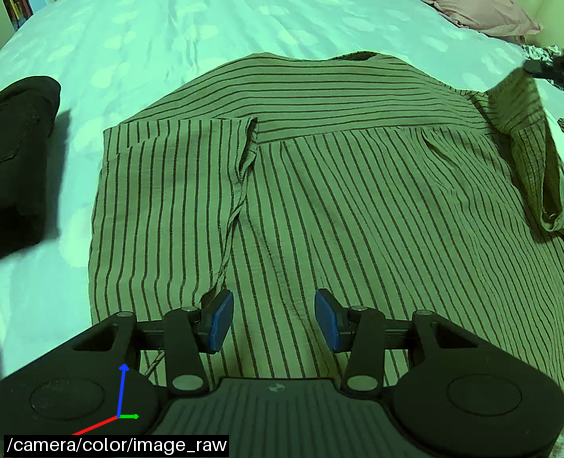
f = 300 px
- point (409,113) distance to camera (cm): 33.7
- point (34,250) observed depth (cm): 23.9
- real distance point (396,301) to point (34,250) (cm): 36.2
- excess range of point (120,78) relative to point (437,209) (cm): 9.6
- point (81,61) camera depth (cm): 41.1
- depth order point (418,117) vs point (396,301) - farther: point (418,117)
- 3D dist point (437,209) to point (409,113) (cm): 14.0
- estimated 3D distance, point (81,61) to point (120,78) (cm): 16.6
